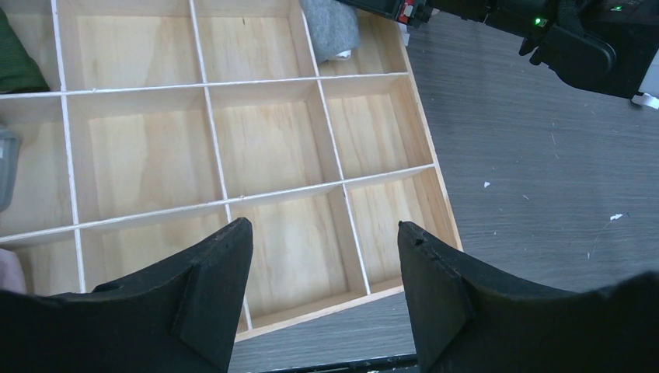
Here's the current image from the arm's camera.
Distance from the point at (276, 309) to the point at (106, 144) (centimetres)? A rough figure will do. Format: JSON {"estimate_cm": 22}
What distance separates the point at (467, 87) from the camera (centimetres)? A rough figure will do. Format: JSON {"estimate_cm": 46}
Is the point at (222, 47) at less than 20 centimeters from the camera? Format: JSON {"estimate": false}
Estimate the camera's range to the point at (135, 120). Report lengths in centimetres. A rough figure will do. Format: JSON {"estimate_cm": 32}
